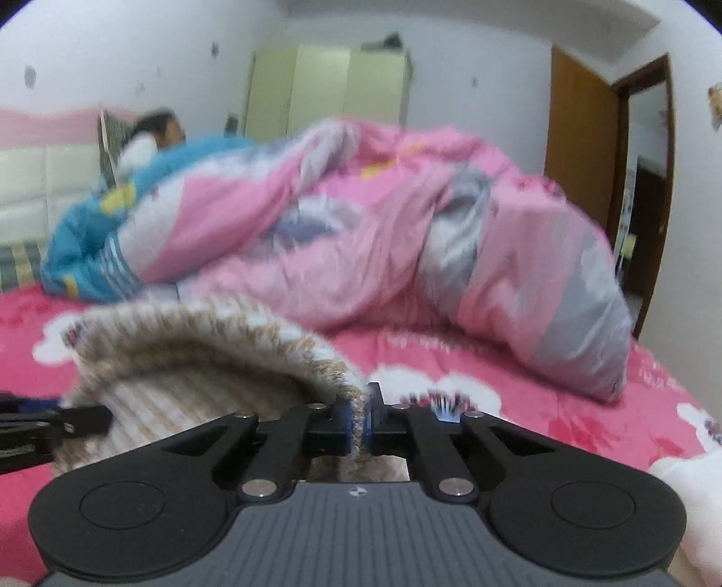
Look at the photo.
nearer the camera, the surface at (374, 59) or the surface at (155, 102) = surface at (155, 102)
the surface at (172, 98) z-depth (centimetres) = 122.0
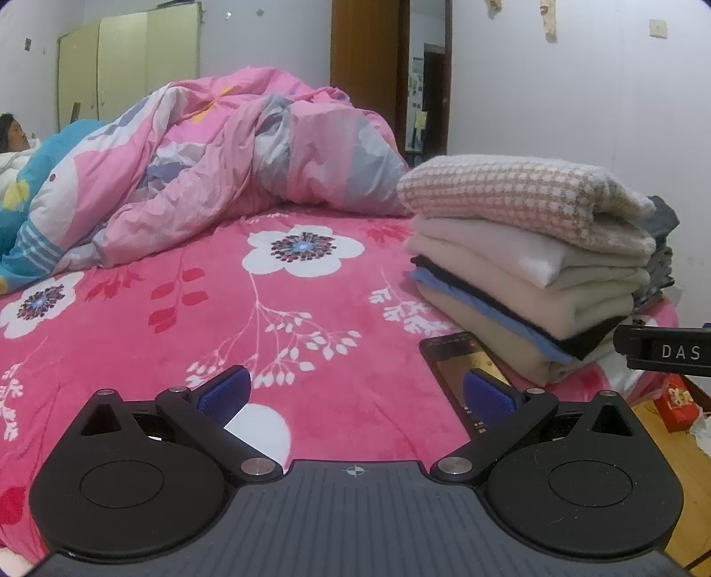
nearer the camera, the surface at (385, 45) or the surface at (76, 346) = surface at (76, 346)
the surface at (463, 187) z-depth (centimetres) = 32.4
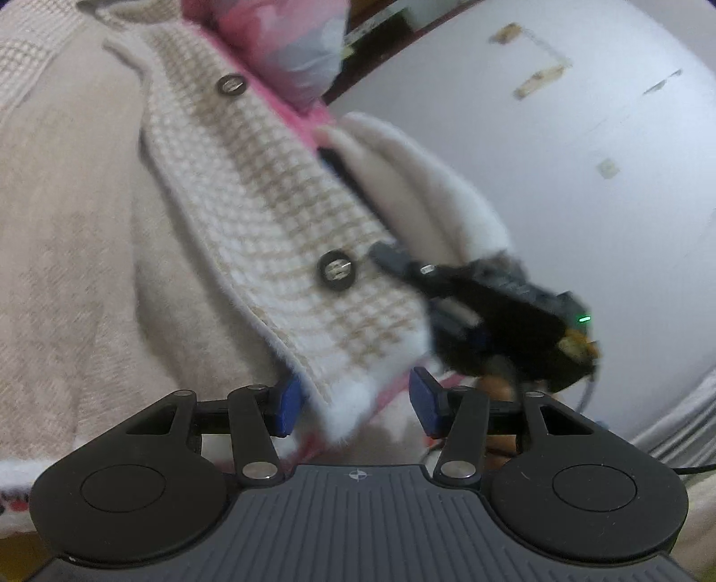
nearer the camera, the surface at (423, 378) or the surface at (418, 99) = surface at (423, 378)
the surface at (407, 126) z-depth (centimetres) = 165.1
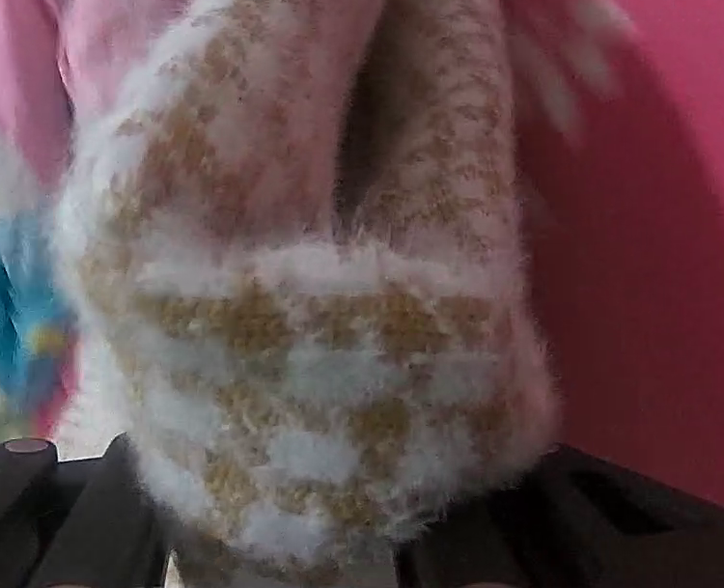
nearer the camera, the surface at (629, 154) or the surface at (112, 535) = surface at (112, 535)
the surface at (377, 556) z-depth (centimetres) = 7.3
